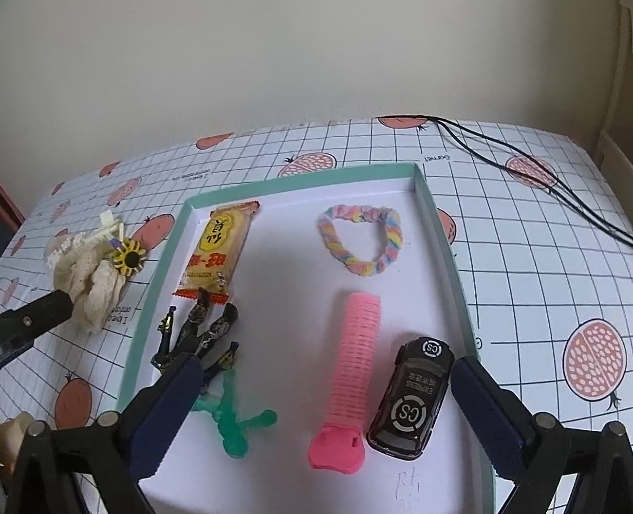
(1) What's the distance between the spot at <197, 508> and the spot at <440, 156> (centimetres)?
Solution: About 38.9 centimetres.
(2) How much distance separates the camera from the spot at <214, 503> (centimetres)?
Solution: About 13.3 centimetres.
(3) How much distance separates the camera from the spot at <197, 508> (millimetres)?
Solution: About 131 millimetres.
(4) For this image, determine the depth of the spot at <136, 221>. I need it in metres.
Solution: About 0.345 metres.
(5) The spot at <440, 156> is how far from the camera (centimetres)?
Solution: About 30.1 centimetres.
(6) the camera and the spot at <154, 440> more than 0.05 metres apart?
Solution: Yes.
